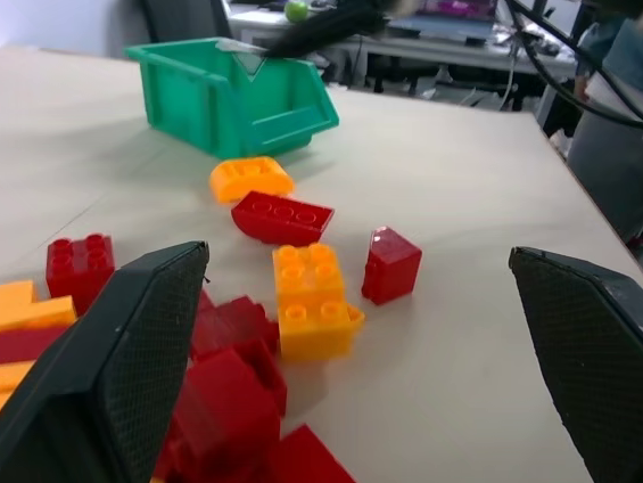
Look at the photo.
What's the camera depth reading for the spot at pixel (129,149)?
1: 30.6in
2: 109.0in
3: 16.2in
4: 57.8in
3: 16.2in
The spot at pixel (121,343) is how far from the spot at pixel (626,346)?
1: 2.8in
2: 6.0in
1: 2.8in
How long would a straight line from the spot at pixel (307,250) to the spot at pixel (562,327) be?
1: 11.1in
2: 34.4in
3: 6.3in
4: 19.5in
3: 6.3in
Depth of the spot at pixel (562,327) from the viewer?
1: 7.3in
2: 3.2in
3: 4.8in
2: 3.2in
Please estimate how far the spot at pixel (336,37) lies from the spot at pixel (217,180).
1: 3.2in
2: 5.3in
2: 5.3in
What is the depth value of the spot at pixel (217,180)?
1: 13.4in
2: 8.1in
1: 13.4in
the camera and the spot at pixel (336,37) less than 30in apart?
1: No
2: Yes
2: Yes
